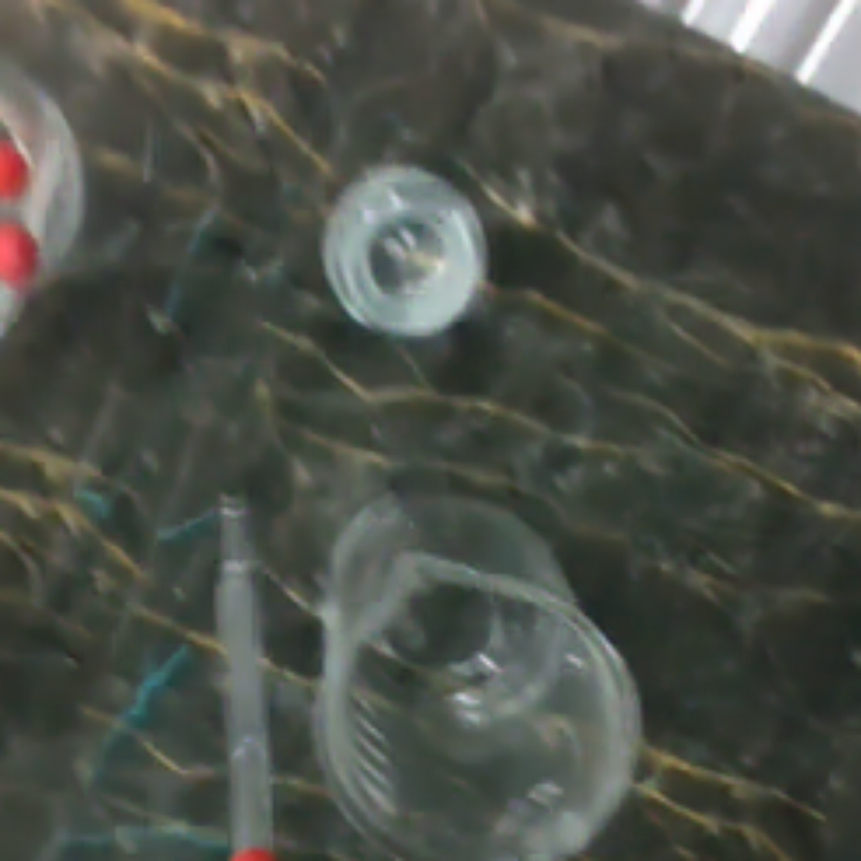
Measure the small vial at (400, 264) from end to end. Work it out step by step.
True size ≈ 4.6 cm
Edges: (379, 330), (430, 177)
Apparent size = √((430 − 379)² + (330 − 177)²) = 161 px
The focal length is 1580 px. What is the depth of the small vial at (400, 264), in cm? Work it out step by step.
Distance = focal length × true size / apparent size = 1580 × 4.6 / 161 = 45.1 cm
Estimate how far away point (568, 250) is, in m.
0.501
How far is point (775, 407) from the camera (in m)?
0.511
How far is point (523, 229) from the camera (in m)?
0.500
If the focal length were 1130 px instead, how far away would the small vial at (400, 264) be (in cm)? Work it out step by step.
Distance = focal length × true size / apparent size = 1130 × 4.6 / 161 = 32.3 cm
